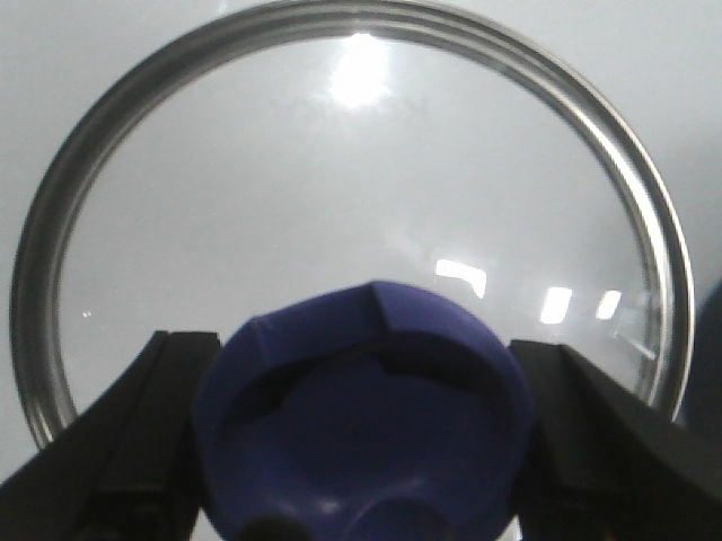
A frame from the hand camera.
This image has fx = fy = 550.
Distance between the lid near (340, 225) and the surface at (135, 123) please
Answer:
About 12.6cm
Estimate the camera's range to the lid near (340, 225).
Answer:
About 26.5cm
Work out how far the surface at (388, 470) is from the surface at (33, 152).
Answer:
About 26.7cm
